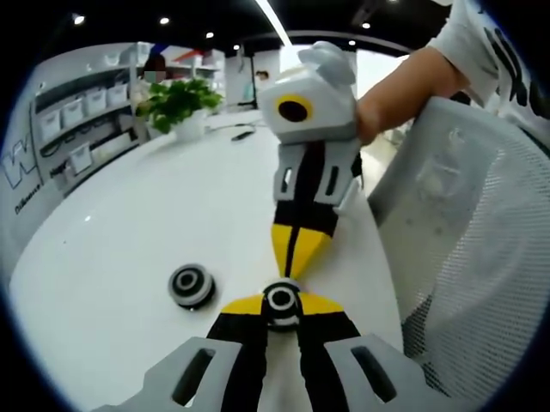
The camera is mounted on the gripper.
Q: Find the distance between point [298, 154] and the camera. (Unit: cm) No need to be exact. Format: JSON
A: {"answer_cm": 16}
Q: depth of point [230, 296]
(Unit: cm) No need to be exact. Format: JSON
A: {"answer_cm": 14}
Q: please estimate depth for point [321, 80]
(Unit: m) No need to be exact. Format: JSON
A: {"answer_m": 0.10}
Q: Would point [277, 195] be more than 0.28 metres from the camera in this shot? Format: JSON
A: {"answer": false}
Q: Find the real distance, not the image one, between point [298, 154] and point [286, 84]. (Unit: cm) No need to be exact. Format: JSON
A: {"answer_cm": 7}
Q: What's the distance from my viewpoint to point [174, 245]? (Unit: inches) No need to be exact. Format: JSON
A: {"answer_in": 8}
